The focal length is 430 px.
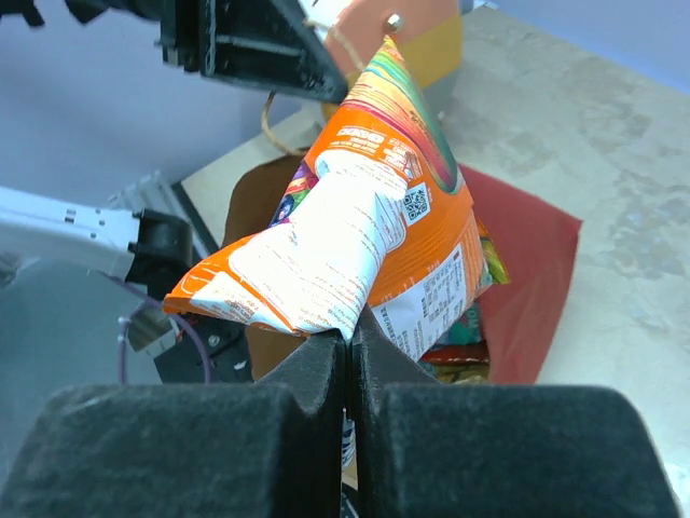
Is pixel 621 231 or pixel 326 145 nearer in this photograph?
pixel 326 145

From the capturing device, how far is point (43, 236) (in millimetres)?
415

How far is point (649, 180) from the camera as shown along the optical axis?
563mm

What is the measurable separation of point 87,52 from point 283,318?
2.148ft

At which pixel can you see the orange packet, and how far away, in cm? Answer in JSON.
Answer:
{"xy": [367, 227], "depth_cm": 12.6}

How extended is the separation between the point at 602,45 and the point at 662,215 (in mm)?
357

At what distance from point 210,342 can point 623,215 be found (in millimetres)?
558

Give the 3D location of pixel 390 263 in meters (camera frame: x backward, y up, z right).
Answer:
(-0.148, 0.000, 0.013)

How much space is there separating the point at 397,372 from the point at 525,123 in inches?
26.72

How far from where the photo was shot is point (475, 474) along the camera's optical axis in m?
0.03

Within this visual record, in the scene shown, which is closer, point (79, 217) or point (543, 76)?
point (79, 217)

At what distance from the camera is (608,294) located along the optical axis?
1.615 ft

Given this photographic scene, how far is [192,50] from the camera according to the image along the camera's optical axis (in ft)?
0.81

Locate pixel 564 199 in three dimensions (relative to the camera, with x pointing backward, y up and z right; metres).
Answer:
(-0.573, 0.089, 0.289)

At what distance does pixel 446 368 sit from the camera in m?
0.43

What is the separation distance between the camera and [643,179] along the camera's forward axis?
566mm

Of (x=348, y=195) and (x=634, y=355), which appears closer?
(x=348, y=195)

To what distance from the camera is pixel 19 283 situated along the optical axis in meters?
0.69
